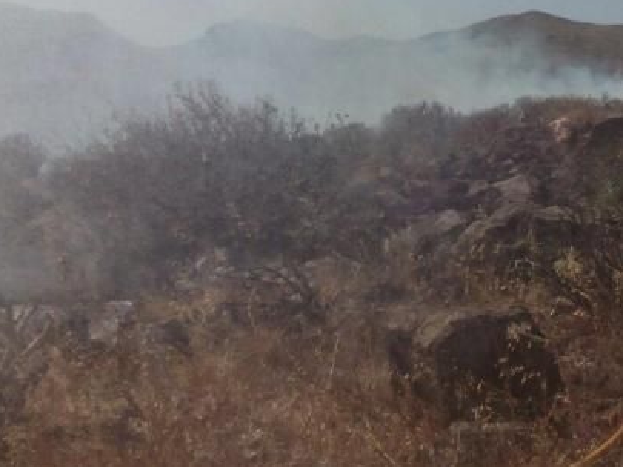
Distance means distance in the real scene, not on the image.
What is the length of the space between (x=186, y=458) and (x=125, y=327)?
2.02 metres

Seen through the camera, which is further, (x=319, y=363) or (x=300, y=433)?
(x=319, y=363)

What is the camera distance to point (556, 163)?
8465mm

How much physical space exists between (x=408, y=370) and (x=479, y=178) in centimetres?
420

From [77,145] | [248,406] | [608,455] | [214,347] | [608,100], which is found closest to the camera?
[608,455]

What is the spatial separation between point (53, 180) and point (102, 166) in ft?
1.94

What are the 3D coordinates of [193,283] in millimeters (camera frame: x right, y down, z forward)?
(-811, 341, 7257)

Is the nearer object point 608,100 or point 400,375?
point 400,375

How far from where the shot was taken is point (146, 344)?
5608 mm

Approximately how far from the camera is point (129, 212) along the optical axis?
842cm

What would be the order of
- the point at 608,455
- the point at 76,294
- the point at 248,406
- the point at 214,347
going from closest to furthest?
the point at 608,455
the point at 248,406
the point at 214,347
the point at 76,294

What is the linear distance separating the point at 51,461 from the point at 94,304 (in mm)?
2672

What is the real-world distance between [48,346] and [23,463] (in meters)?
1.40

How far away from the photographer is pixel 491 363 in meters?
4.62

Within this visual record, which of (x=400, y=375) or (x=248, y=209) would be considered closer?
(x=400, y=375)

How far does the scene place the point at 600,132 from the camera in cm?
856

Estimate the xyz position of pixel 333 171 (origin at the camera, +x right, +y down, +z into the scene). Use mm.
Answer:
(207, -576, 9201)

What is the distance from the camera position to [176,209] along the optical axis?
27.6ft

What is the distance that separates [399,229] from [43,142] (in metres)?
5.13

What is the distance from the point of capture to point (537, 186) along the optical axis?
7724mm

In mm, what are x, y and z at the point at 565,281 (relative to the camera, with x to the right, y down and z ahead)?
(1503, 293, 5792)

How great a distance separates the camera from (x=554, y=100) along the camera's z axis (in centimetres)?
1230

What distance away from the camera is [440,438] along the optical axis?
427 centimetres
